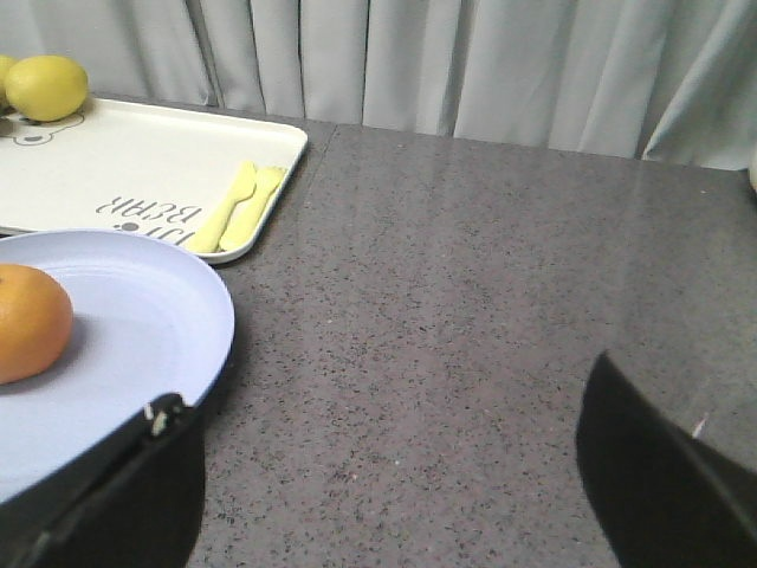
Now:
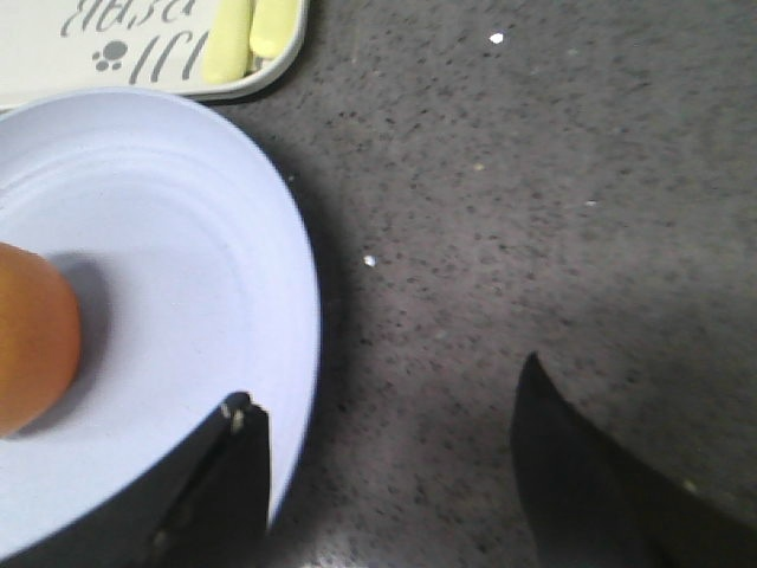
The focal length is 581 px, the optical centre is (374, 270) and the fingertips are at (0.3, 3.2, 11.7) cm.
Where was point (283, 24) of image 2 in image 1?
[241, 239]
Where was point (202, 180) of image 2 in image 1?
[170, 291]
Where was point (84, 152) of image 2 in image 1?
[93, 264]
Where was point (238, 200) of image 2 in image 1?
[191, 302]
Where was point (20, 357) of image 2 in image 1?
[33, 336]
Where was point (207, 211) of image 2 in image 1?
[166, 307]
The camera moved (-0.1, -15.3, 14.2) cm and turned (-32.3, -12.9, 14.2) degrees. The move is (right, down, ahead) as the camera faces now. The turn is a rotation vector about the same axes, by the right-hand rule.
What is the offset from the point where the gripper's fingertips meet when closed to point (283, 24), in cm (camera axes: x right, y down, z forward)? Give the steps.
Match in image 1: (241, 239)
Lens distortion: small
Corrected for the turn = (241, 239) rotated by (32.3, 12.9, -14.2) degrees = (313, -106)
Parallax in y = -106 - 24 = -130 px
Pixels from centre = -106 - 270 = -376 px
Depth = (focal length * move down - pixels from centre * move ahead) / parallax = (581 * (-15.3) - (-376) * 14.2) / (-130) = (-8889.3 - (-5339.2)) / (-130) = -3550.1 / (-130) = 27.3 cm
Right of the camera = (x - centre x) * depth / focal length = (283 - 374) * 27.3 / 581 = -4.3 cm
Down from the camera = (y - centre y) * depth / focal length = (24 - 270) * 27.3 / 581 = -11.6 cm
From the fingertips = (right, down, depth) - fingertips = (-4.3, -11.6, 27.3) - (0.3, 3.2, 11.7) = (-4.6, -14.8, 15.6) cm
If I closed now, would that point be between the fingertips? no
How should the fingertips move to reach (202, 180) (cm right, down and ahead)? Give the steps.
Match in image 1: (170, 291)
Lens distortion: small
Corrected for the turn = (170, 291) rotated by (32.3, 12.9, -14.2) degrees = (263, -16)
Parallax in y = -16 - 180 = -196 px
Pixels from centre = -16 - 270 = -286 px
Depth = (focal length * move down - pixels from centre * move ahead) / parallax = (581 * (-15.3) - (-286) * 14.2) / (-196) = (-8889.3 - (-4061.2)) / (-196) = -4828.1 / (-196) = 24.6 cm
Right of the camera = (x - centre x) * depth / focal length = (202 - 374) * 24.6 / 581 = -7.3 cm
Down from the camera = (y - centre y) * depth / focal length = (180 - 270) * 24.6 / 581 = -3.8 cm
From the fingertips = (right, down, depth) - fingertips = (-7.3, -3.8, 24.6) - (0.3, 3.2, 11.7) = (-7.6, -7.0, 12.9) cm
If I closed now, would that point be between the fingertips? no
